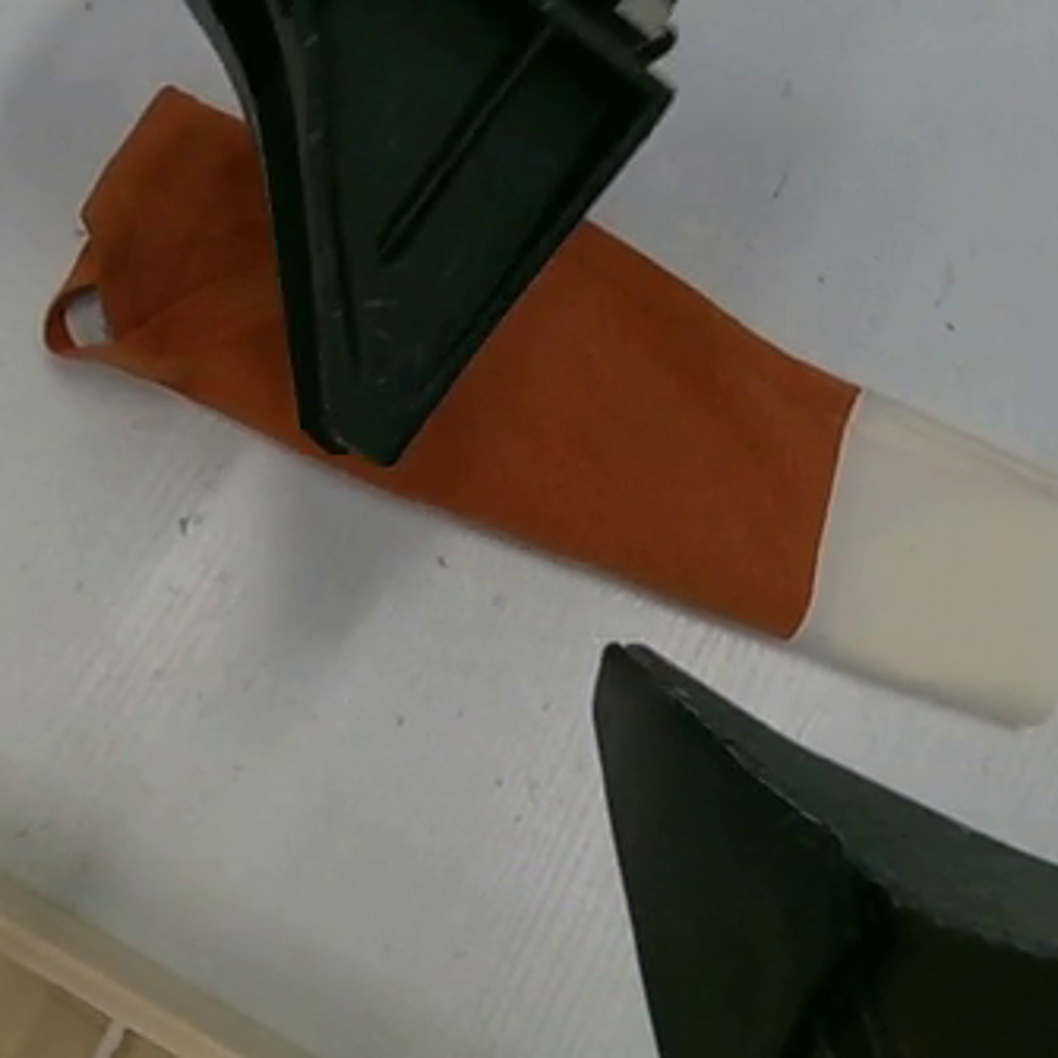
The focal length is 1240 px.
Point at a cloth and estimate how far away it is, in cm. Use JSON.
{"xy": [623, 431], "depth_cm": 34.0}
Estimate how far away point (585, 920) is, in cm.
31.7
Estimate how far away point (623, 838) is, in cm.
13.8
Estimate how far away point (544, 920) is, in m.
0.316
